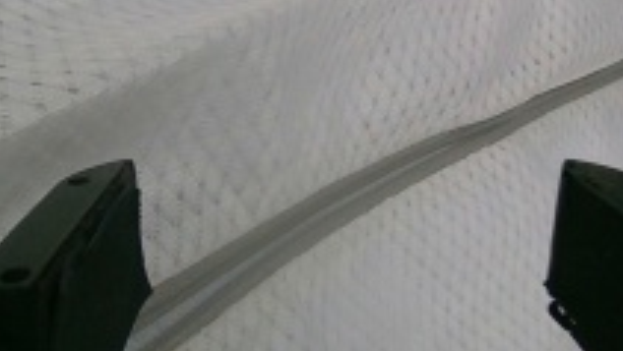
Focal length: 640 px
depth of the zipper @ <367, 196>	21.2cm
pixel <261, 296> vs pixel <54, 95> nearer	pixel <54, 95>
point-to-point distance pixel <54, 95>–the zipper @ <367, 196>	10.5cm
